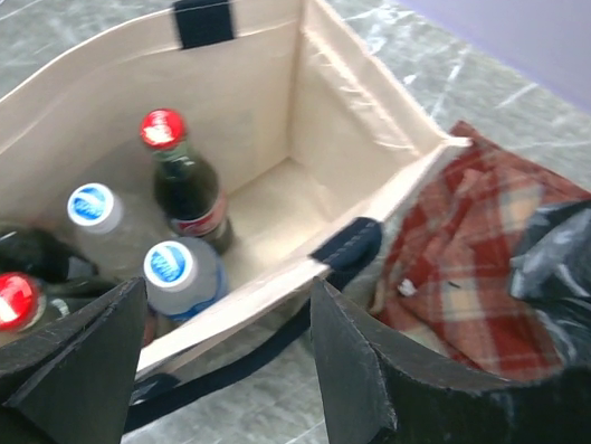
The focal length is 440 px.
### The red plaid cloth near 468,258 is the goal; which way does the red cap near 164,129 move relative to the camera: farther or closer?
Farther.

### Looking at this image, is the red plaid cloth near 468,258 placed to the right or the left of the red cap near 164,129?
Right.

### is the red cap near 164,129 more than 7 centimeters across
Yes or no?
No.

### Judging by the image, which way, down or up, should the red cap near 164,129 go to reach the red plaid cloth near 468,258?
Down.

